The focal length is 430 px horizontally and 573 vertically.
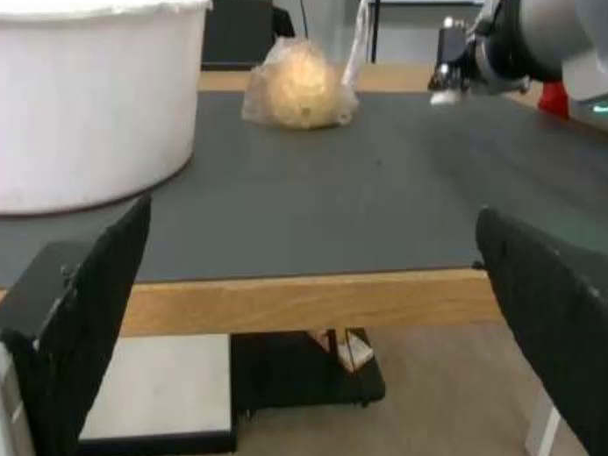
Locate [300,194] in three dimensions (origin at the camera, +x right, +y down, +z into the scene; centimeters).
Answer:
(-0.3, -1.8, 29.8)

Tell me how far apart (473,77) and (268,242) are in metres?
0.246

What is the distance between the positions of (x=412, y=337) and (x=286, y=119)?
1.282 metres

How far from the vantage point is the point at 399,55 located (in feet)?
10.115

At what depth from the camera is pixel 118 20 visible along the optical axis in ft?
0.701

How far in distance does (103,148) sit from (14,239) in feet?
0.200

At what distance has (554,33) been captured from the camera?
0.893ft

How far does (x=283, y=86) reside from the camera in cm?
41.0

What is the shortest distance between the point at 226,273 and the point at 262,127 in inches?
8.95

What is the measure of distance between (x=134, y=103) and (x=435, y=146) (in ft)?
0.884

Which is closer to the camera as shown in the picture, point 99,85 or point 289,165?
point 99,85

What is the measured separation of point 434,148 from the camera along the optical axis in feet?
1.285

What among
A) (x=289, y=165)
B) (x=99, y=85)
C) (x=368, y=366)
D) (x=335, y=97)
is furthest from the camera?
(x=368, y=366)

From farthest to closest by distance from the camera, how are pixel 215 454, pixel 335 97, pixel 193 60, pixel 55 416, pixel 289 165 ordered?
1. pixel 215 454
2. pixel 335 97
3. pixel 289 165
4. pixel 193 60
5. pixel 55 416

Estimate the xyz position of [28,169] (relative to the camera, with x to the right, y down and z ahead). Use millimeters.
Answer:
(-155, -25, 229)

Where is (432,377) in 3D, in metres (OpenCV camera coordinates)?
(0.419, 0.368, 1.425)

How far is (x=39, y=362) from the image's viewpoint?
74mm

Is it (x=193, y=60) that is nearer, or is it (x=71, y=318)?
(x=71, y=318)

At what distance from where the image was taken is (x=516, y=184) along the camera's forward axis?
1.099ft

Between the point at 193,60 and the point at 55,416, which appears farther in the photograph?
the point at 193,60

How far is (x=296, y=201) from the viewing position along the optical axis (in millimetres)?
287

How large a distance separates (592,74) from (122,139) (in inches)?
10.86

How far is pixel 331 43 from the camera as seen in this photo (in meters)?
2.986
